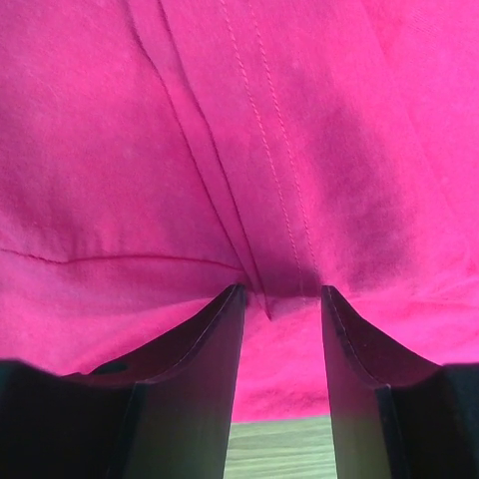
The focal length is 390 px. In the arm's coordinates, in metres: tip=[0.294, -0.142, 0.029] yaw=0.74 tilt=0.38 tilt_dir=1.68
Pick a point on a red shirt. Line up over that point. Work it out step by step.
Red shirt: at (305, 150)
Going straight down, the gripper lands at: (276, 278)
Offset right in the image ≈ 0.012 m
Offset up in the image ≈ 0.052 m
Image right, in the arm's axes = (cos(yaw), sin(yaw)) = (cos(0.74), sin(0.74)) = (0.738, 0.674)
Image up, in the arm's axes = (-sin(yaw), cos(yaw)) = (-0.674, 0.738)
Move = offset right × image right + offset up × image up = 0.012 × (0.738, 0.674) + 0.052 × (-0.674, 0.738) = (-0.026, 0.046) m
Goal = tip + move = (0.294, -0.142) + (-0.026, 0.046) = (0.268, -0.096) m
Distance to move = √((-0.026)² + 0.046²) = 0.053 m
Already lined up (within 0.02 m)? 0.053 ≥ 0.02, so no
